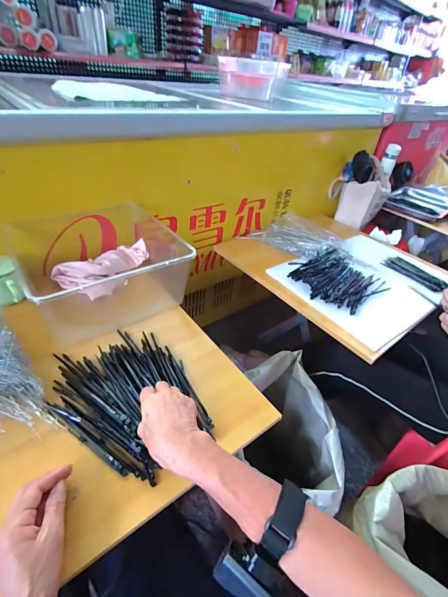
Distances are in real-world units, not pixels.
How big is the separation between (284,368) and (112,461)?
0.49m

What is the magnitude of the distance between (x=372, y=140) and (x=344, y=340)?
0.98m

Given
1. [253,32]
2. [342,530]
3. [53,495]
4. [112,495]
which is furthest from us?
[253,32]

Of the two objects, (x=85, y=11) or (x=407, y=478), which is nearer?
(x=407, y=478)

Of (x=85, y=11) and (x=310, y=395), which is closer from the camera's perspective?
(x=310, y=395)

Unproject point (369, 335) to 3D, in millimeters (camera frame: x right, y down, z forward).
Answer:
(350, 89, 728)

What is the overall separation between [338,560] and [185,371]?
1.148ft

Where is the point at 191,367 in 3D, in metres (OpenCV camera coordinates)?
(-0.060, 0.129, 0.560)

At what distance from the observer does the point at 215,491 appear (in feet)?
0.99

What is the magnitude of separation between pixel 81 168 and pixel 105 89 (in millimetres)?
258

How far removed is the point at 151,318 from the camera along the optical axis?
0.64m

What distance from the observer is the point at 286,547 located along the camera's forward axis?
0.902ft

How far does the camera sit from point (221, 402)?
0.52 metres

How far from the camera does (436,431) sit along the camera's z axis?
0.67 metres

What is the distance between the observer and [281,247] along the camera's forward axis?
3.280 feet

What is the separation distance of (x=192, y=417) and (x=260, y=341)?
2.820ft

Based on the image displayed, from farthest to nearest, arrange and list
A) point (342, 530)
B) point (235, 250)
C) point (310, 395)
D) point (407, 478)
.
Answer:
point (235, 250) → point (310, 395) → point (407, 478) → point (342, 530)

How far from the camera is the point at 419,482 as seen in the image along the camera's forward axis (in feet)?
1.93

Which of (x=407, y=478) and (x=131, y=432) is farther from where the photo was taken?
(x=407, y=478)

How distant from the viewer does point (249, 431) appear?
1.557ft

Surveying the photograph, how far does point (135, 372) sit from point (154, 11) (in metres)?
2.32

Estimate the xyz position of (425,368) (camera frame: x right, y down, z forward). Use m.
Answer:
(0.477, 0.166, 0.715)

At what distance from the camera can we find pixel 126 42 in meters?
1.67
